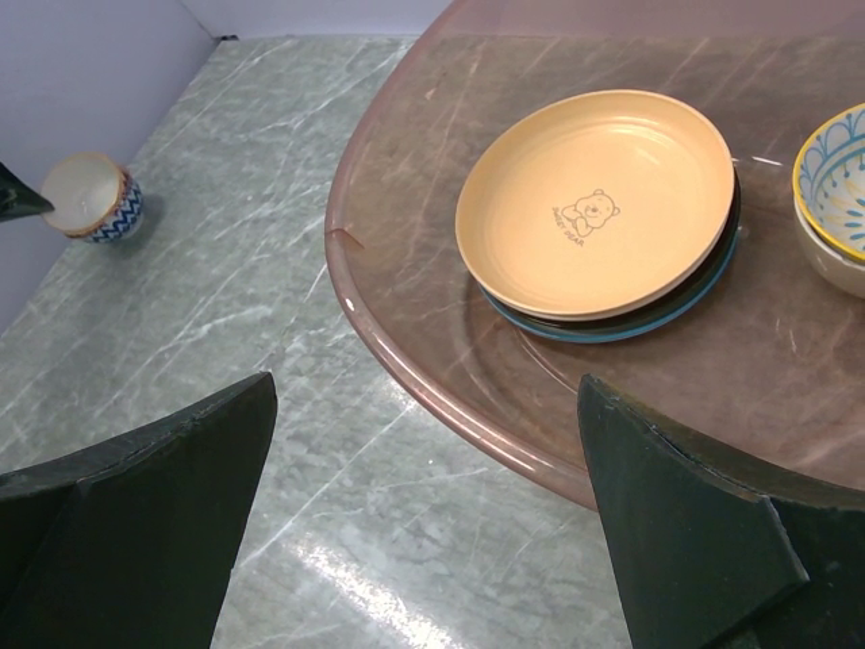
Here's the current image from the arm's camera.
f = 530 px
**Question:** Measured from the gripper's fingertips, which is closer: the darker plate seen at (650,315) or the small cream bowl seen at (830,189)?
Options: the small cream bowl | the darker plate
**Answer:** the darker plate

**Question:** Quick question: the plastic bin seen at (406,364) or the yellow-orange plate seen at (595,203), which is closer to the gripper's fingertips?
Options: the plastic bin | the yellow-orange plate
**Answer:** the plastic bin

